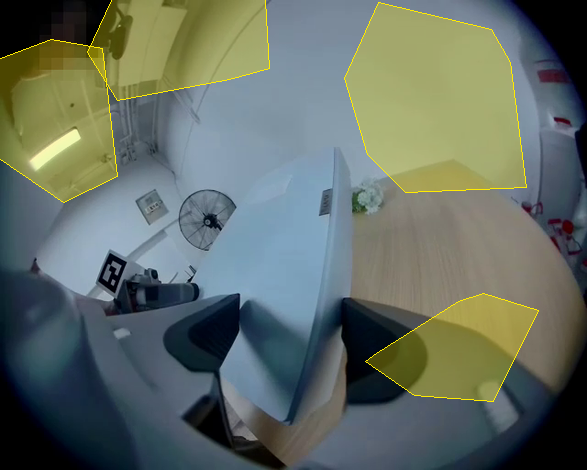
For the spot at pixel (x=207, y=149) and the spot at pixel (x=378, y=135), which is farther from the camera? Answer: Out of the spot at pixel (x=207, y=149) and the spot at pixel (x=378, y=135), the one further from the camera is the spot at pixel (x=207, y=149).
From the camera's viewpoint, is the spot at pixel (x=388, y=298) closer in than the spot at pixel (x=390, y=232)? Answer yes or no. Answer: yes
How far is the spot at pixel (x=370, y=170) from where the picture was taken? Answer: Seen from the camera, the spot at pixel (x=370, y=170) lies at a depth of 67.0 centimeters.
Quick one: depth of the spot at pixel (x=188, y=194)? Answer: Looking through the camera, the spot at pixel (x=188, y=194) is about 232.9 centimeters away.
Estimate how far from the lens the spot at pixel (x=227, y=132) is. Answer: The photo places the spot at pixel (x=227, y=132) at a depth of 102.4 centimeters.
